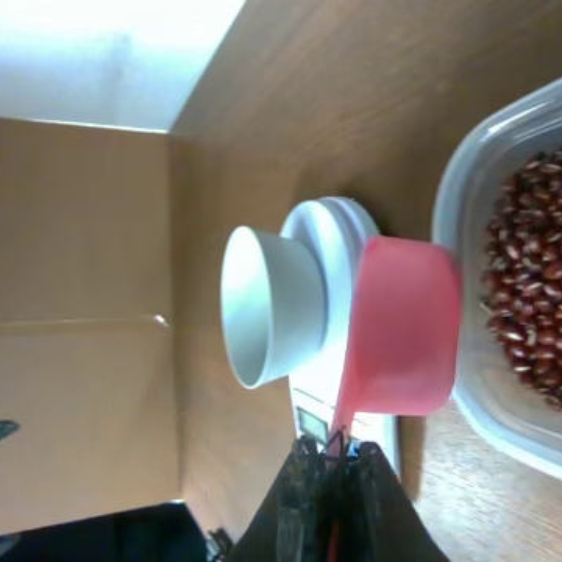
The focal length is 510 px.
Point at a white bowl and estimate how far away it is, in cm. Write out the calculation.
Location: (273, 311)
Opposite edges: (266, 234), (279, 377)
Size in the image = √((279 - 266)² + (377 - 234)²) = 144 px
Actual size ≈ 10.0 cm
Distance from the camera = focal length · actual size / size in the image = 510 · 10.0 / 144 = 35.4 cm
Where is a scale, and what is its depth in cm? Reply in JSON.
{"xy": [328, 224], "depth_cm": 35.9}
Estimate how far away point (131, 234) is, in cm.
109.5
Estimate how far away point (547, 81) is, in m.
0.242
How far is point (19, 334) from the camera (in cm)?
99.1
